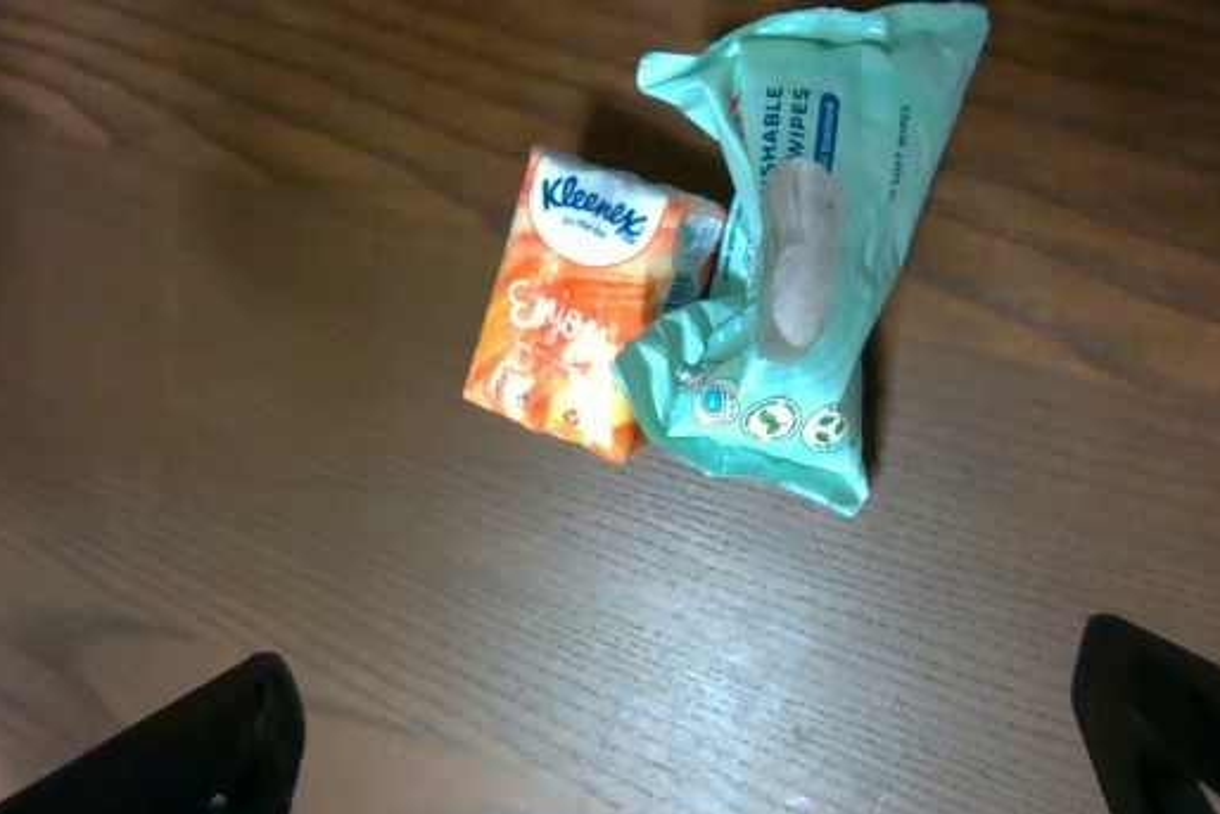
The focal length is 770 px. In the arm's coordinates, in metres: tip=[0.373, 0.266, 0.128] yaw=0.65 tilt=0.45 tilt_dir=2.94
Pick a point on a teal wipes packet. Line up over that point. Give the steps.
Teal wipes packet: pixel (803, 262)
Spot straight below the gripper: (807, 501)
Error right in the picture ≈ 0.004 m
Error up in the picture ≈ 0.063 m
Picture right, in the arm's axes = (cos(yaw), sin(yaw)) = (cos(0.65), sin(0.65)) = (0.796, 0.605)
Picture up, in the arm's axes = (-sin(yaw), cos(yaw)) = (-0.605, 0.796)
Move = error right × picture right + error up × picture up = 0.004 × (0.796, 0.605) + 0.063 × (-0.605, 0.796) = (-0.035, 0.053) m
Goal = tip + move = (0.373, 0.266) + (-0.035, 0.053) = (0.338, 0.319) m
Length of the move = √((-0.035)² + 0.053²) = 0.064 m
Lined up to begin with (within 0.02 m)? 0.064 ≥ 0.02, so no
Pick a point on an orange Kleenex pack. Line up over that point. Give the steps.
Orange Kleenex pack: pixel (582, 302)
Spot straight below the gripper: (807, 501)
Error right in the picture ≈ -0.053 m
Error up in the picture ≈ 0.056 m
Picture right, in the arm's axes = (cos(yaw), sin(yaw)) = (cos(0.65), sin(0.65)) = (0.796, 0.605)
Picture up, in the arm's axes = (-sin(yaw), cos(yaw)) = (-0.605, 0.796)
Move = error right × picture right + error up × picture up = -0.053 × (0.796, 0.605) + 0.056 × (-0.605, 0.796) = (-0.076, 0.013) m
Goal = tip + move = (0.373, 0.266) + (-0.076, 0.013) = (0.297, 0.279) m
Length of the move = √((-0.076)² + 0.013²) = 0.077 m
Lined up to begin with (within 0.02 m)? 0.077 ≥ 0.02, so no
